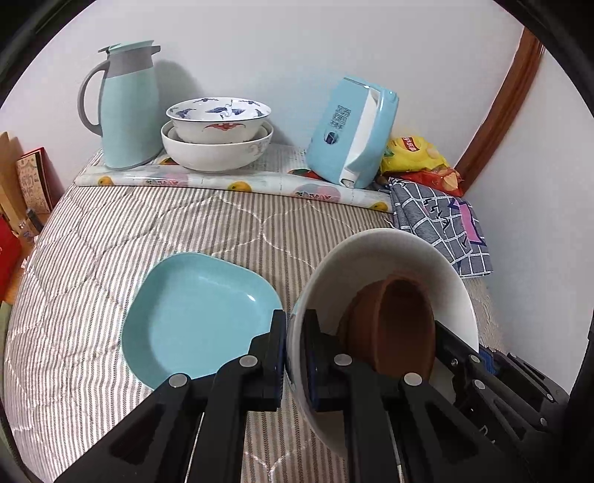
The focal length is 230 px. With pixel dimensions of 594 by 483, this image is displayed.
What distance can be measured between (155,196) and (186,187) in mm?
53

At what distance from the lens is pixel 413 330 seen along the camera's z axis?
121 millimetres

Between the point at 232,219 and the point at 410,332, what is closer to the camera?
the point at 410,332

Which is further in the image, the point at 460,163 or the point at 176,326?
the point at 460,163

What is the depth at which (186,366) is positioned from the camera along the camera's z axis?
0.181m

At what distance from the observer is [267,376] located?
2.90 inches

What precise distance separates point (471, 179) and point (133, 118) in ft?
2.816

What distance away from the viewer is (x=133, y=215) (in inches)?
10.66

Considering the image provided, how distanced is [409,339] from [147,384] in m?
0.200

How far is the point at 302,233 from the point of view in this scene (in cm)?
32.6

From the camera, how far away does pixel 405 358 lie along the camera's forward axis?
113mm

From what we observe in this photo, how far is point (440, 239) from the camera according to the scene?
1.016 ft

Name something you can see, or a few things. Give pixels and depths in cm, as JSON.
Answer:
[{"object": "thermos jug", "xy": [126, 108], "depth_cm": 23.4}, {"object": "light-blue plate", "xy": [197, 316], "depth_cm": 21.0}]

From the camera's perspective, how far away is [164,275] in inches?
8.16

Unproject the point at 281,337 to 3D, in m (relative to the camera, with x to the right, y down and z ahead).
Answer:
(-0.005, 0.033, 0.091)

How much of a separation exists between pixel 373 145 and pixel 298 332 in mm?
299

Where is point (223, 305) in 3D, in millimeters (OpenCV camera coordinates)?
(-72, 48, 222)

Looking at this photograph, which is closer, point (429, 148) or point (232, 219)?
point (232, 219)
